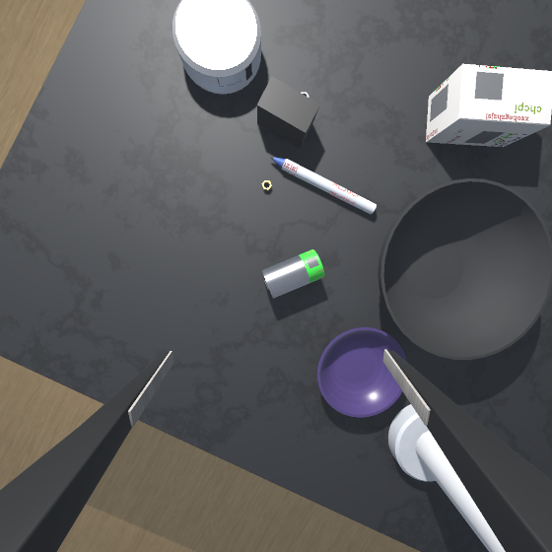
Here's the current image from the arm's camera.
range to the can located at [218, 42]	254mm
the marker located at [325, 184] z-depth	292mm
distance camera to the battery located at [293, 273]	275mm
